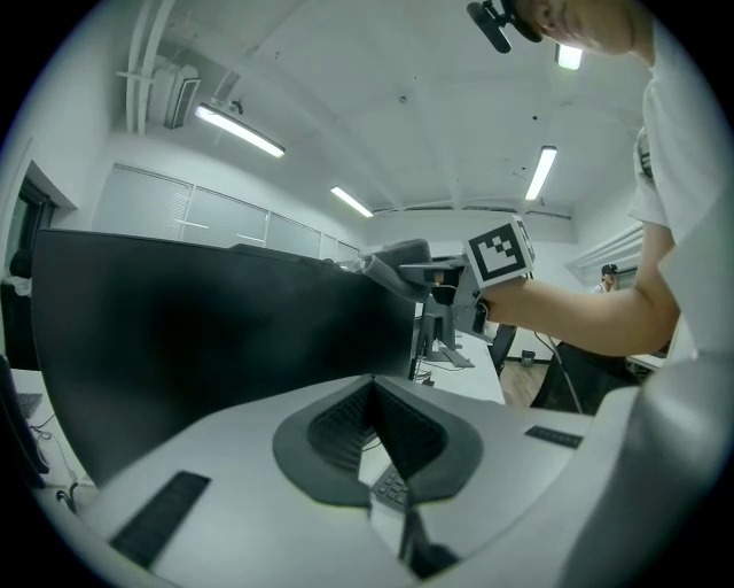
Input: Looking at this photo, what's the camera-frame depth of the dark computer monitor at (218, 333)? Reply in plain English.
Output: The depth is 4.9 in.
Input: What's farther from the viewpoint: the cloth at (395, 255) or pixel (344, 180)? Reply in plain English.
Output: I think pixel (344, 180).
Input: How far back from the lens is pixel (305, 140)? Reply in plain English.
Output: It's about 90.0 in away.
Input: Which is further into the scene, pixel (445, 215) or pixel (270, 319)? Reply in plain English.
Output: I think pixel (445, 215).
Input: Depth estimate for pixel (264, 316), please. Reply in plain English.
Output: Depth: 6.2 in.
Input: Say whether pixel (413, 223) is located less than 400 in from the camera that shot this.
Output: Yep
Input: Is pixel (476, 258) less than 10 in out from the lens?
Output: Yep
